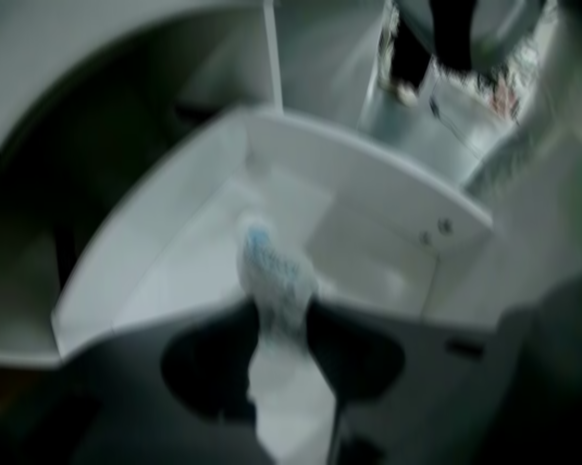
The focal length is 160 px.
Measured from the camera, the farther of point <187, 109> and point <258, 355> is point <187, 109>.
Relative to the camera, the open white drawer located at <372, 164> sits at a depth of 0.135 meters.
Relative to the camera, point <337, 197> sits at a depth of 0.200 meters.
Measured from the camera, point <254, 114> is 0.157 meters away.
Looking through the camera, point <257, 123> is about 0.167 meters away.
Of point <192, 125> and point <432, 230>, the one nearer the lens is point <432, 230>.
